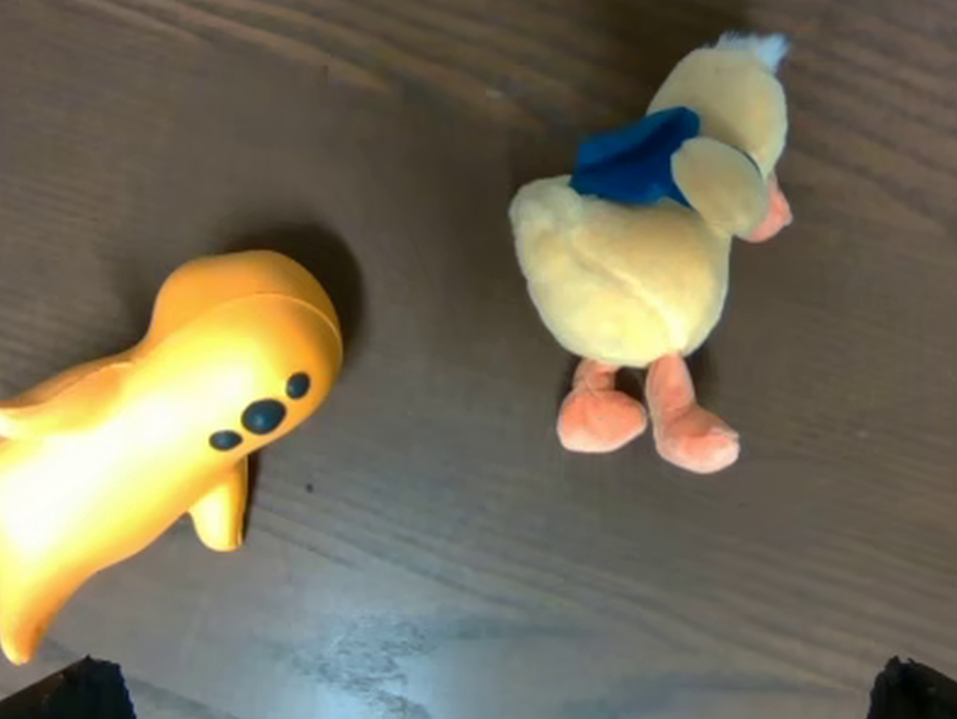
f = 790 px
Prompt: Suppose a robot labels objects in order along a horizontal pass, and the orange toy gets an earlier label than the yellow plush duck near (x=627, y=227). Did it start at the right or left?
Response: Left

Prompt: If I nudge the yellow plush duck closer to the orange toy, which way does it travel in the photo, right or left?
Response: Left

